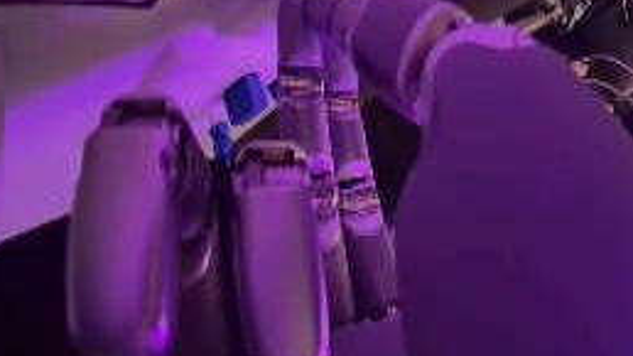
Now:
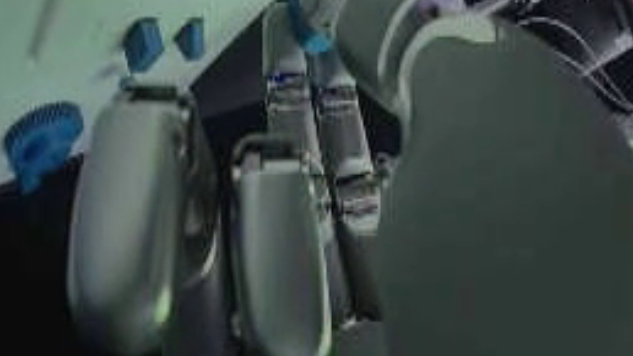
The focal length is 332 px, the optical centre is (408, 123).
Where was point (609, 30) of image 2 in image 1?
out of view
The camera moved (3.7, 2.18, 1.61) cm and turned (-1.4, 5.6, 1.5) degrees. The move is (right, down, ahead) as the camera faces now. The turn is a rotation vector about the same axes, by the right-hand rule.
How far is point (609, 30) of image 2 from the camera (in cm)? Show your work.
In image 1: out of view, so can't triangulate
Depth by eye ≈ 120.1 cm
